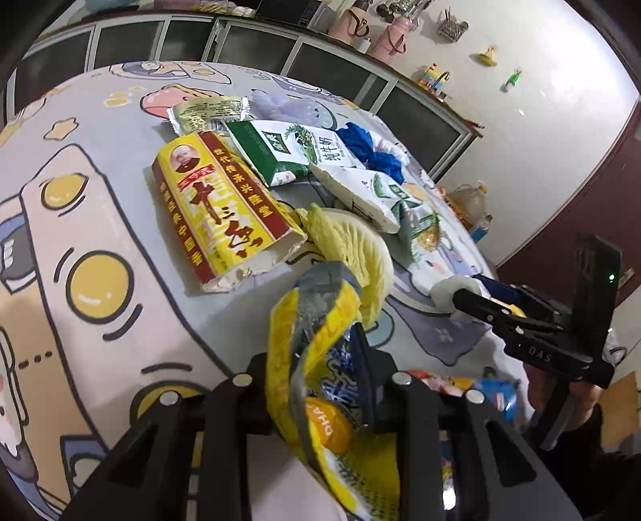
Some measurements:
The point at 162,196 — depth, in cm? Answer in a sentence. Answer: Measured from the camera, the point at 162,196 is 14.5 cm away.
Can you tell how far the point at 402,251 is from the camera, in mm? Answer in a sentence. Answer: The range from the camera to the point at 402,251 is 246 mm.
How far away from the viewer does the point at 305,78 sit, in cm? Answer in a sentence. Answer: The camera sees the point at 305,78 at a depth of 105.6 cm.
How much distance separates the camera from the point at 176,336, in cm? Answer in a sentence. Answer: Relative to the camera, the point at 176,336 sits at a depth of 10.4 cm.
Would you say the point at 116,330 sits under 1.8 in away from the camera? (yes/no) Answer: no
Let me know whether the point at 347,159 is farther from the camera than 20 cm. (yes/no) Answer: yes
